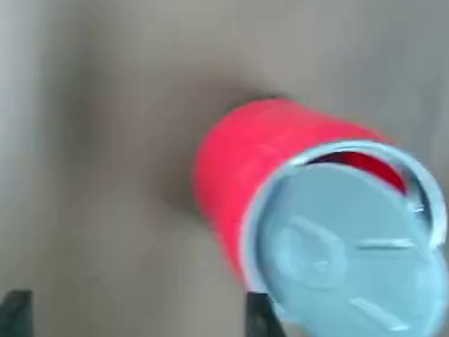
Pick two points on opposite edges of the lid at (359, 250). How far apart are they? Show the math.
True span: about 12.9 cm
Opposite edges: (305, 328), (400, 194)
Span in pixels = sqrt((400 - 305)^2 + (328 - 194)^2) = 164 px
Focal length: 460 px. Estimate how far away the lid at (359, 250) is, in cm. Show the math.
Depth = focal length * true span / span in pixels = 460 * 12.9 / 164 = 36.2 cm
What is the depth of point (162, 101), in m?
0.54
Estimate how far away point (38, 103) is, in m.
0.53
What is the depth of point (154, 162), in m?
0.56
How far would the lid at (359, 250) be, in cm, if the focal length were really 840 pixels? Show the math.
Depth = focal length * true span / span in pixels = 840 * 12.9 / 164 = 66.1 cm
